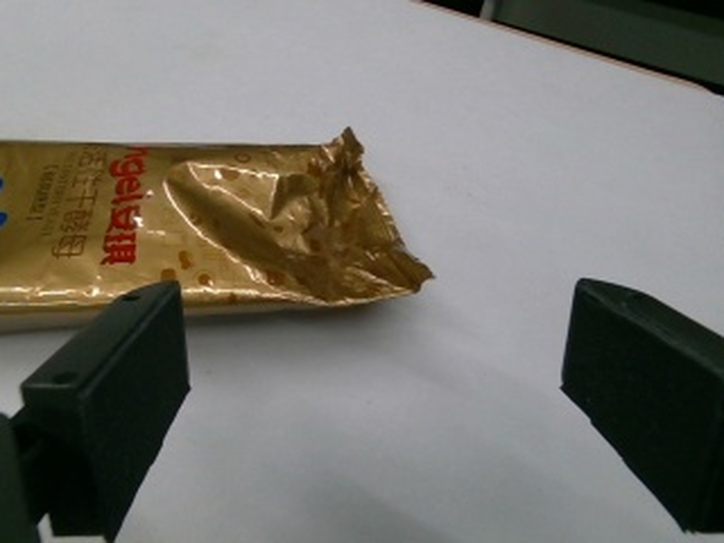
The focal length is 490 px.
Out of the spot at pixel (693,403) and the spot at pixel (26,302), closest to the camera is the spot at pixel (693,403).
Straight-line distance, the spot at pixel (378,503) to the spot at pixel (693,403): 8.9 cm.
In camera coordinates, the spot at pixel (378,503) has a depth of 13.5 cm.
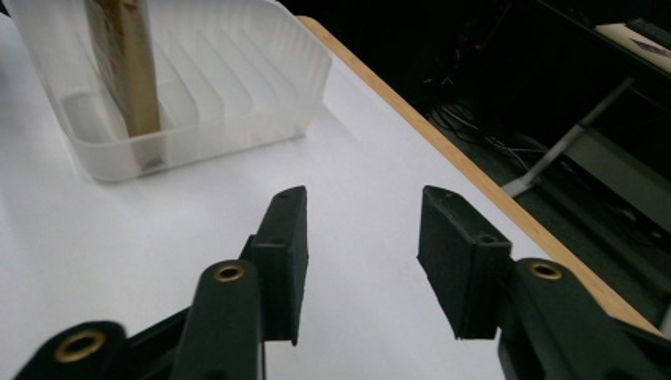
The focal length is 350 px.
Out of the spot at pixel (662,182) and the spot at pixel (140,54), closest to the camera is the spot at pixel (140,54).
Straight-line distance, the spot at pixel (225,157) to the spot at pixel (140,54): 12.8 cm.
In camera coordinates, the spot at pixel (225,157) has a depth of 33.0 cm.
